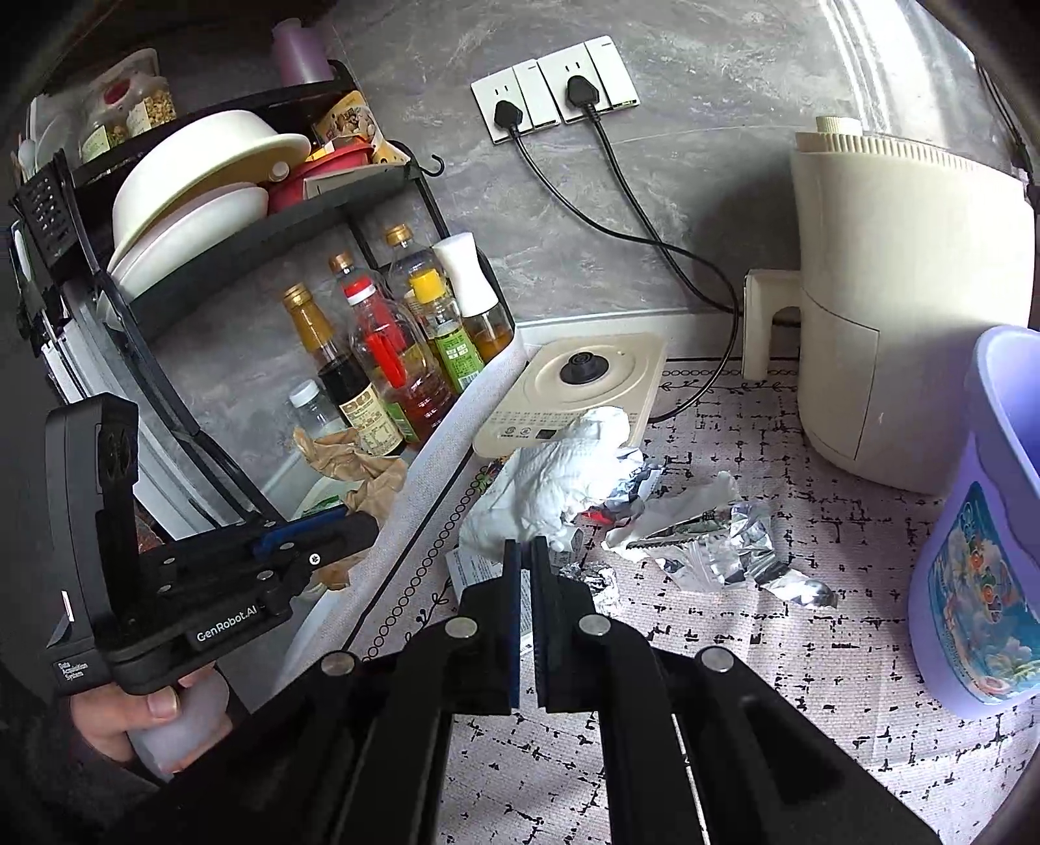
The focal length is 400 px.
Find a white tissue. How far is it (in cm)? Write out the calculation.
Pixel: (546, 482)
Edges: (490, 558), (620, 409)
Apparent span = √((620 - 490)² + (558 - 409)²) = 198 px
Physical span ≈ 7.1 cm
Distance = focal length × physical span / apparent span = 400 × 7.1 / 198 = 14.3 cm
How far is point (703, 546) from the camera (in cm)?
20.1
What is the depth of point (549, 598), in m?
0.090
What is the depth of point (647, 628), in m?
0.231
